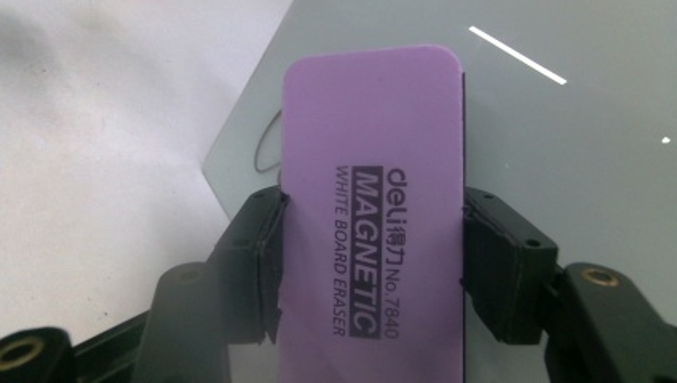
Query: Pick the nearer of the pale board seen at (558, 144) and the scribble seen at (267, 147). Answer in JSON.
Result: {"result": "pale board"}
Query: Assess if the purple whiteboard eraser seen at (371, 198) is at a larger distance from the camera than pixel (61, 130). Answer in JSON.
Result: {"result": false}
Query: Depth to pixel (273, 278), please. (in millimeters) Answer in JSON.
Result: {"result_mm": 76}
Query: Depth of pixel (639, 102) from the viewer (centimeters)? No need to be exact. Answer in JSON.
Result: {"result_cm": 9}
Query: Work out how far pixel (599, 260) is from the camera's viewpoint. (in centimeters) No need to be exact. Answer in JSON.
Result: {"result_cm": 9}
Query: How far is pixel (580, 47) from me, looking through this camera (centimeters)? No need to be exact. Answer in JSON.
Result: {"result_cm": 9}
